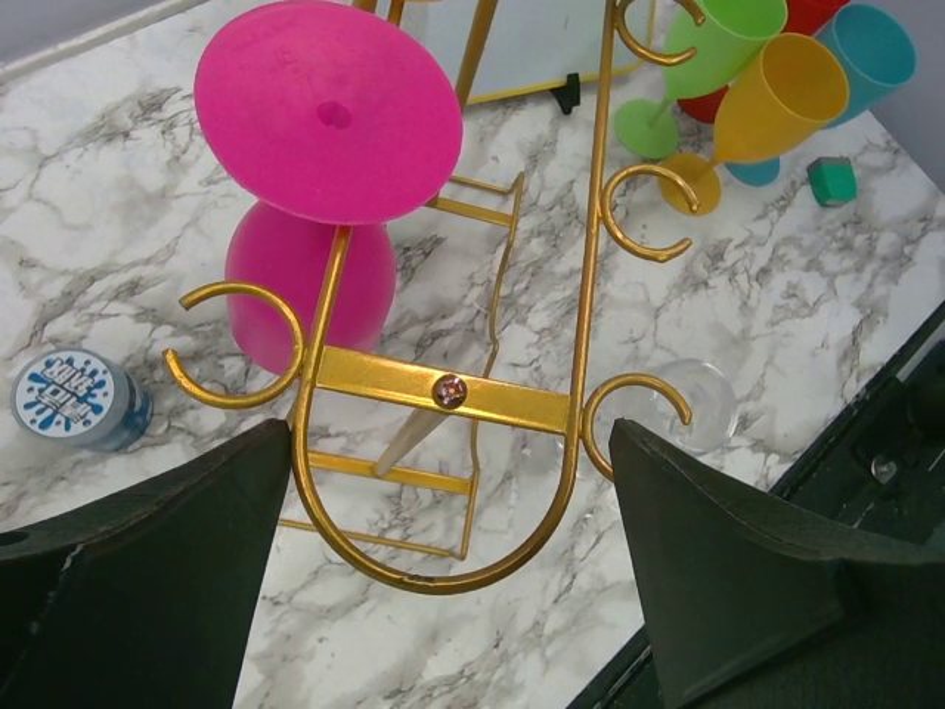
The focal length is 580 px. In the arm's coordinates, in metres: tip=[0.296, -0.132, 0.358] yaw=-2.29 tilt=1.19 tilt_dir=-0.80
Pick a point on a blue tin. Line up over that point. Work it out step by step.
Blue tin: pixel (67, 401)
Spot straight below the gripper: (381, 512)
Offset right in the picture ~ -0.214 m
Offset up in the picture ~ 0.064 m
Picture right, in the arm's axes = (cos(yaw), sin(yaw)) = (cos(-2.29), sin(-2.29)) = (-0.659, -0.752)
Picture up, in the arm's axes = (-sin(yaw), cos(yaw)) = (0.752, -0.659)
Move = offset right * picture right + offset up * picture up = -0.214 * (-0.659, -0.752) + 0.064 * (0.752, -0.659) = (0.189, 0.119) m
Target = tip + move = (0.296, -0.132) + (0.189, 0.119) = (0.485, -0.013) m
Distance to move = sqrt(0.189**2 + 0.119**2) = 0.223 m
Lined up before the move (within 0.02 m)? 0.223 >= 0.02, so no
